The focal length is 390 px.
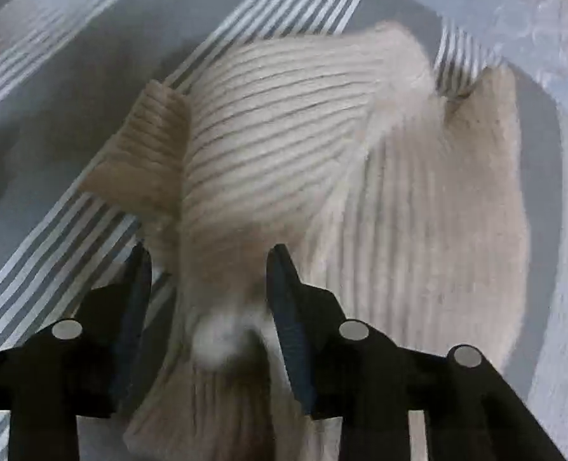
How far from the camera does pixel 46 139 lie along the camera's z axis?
0.206m

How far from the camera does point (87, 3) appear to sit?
249 mm

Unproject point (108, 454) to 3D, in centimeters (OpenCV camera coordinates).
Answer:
(-7.9, 11.8, 16.2)

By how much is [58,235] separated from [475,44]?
0.418m

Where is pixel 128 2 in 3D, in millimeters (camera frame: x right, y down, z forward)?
(-121, -183, 259)

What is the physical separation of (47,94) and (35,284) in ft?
0.426

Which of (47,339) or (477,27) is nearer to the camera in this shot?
(47,339)

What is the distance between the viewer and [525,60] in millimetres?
638

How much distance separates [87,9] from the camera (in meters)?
0.247

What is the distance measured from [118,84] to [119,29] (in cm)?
5.7

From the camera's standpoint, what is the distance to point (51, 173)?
0.656 ft

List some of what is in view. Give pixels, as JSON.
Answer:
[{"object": "cream ribbed sweater", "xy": [361, 161]}]

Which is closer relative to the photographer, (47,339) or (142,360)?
(47,339)

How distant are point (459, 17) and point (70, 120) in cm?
75.3

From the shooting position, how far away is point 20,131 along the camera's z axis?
202 millimetres

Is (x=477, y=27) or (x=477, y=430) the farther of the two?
(x=477, y=27)

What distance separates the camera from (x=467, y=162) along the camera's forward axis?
0.220 meters

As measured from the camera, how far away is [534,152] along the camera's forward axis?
12.04 inches
